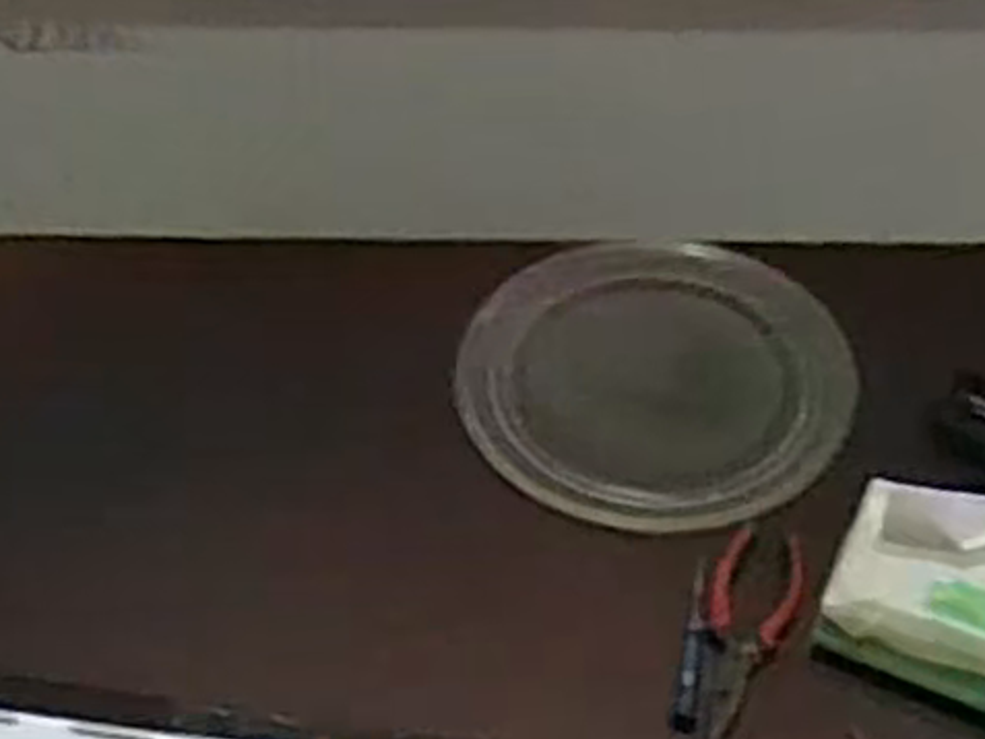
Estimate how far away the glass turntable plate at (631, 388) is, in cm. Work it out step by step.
Edge pixels: (453, 388), (860, 388)
True size ≈ 25.9 cm
Size in pixels = 860 − 453 = 407 px
Focal length ≈ 1490 px
Depth = focal length × true size ÷ size in pixels = 1490 × 25.9 ÷ 407 = 94.8 cm
